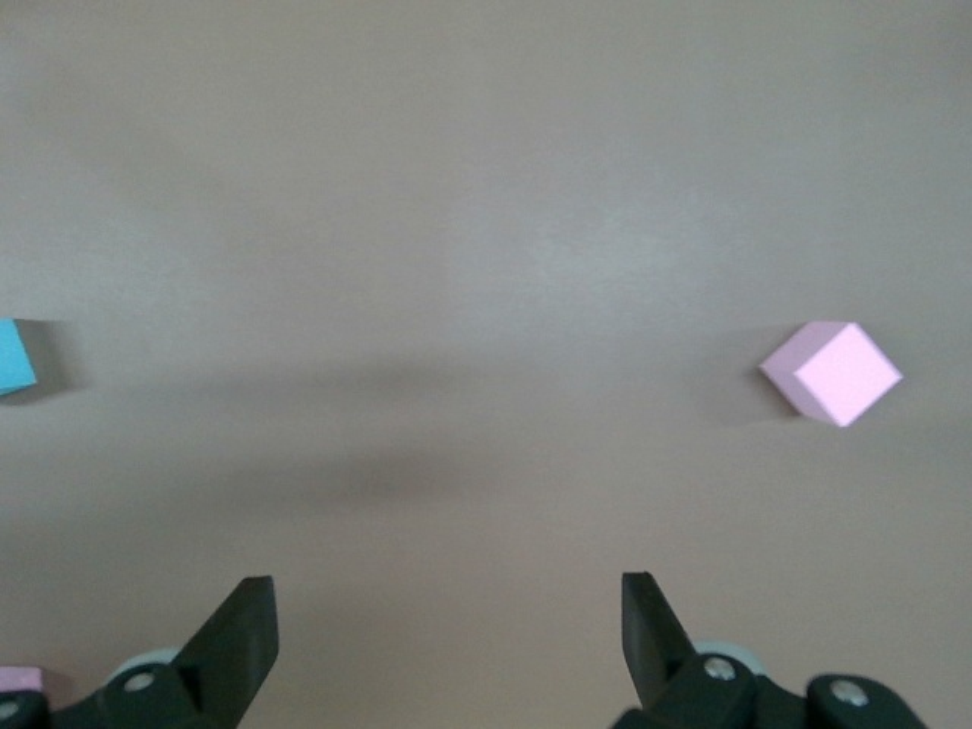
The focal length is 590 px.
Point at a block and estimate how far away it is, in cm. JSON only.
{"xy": [828, 368], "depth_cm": 45.5}
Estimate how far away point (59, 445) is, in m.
0.532
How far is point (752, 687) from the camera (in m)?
0.100
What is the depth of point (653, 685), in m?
0.121
